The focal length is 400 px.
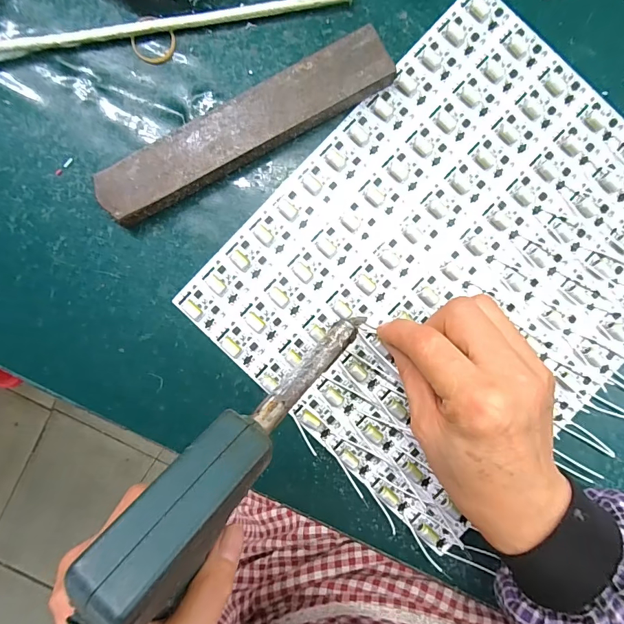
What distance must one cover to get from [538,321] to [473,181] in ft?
0.331

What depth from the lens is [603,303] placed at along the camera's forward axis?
0.856 feet

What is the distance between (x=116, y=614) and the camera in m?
0.126

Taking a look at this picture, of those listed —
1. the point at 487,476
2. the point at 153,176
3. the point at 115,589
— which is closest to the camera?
the point at 115,589

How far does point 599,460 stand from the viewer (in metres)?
0.262

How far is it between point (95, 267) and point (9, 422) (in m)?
0.982

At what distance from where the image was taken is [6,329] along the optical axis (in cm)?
26.0

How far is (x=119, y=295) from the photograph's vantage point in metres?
0.261

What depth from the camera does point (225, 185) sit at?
0.262 m

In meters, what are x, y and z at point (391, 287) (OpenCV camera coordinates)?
(0.052, -0.016, 0.260)

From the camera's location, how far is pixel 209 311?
0.260 meters

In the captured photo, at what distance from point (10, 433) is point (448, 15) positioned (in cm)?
122.0

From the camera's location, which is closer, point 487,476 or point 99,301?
point 487,476

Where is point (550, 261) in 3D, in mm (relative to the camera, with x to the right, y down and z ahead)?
(157, -33, 260)

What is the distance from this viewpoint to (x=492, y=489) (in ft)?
0.615

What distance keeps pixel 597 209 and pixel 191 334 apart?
27.9 centimetres

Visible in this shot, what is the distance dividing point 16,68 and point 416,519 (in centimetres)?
39.3

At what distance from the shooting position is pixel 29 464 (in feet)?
3.269

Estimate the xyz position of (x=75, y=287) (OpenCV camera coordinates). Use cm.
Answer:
(-15.5, -1.6, 26.1)

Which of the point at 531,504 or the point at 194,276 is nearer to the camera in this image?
the point at 531,504

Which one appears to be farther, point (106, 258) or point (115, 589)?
point (106, 258)

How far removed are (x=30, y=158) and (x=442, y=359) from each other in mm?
284

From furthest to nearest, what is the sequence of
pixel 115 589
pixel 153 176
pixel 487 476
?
1. pixel 153 176
2. pixel 487 476
3. pixel 115 589
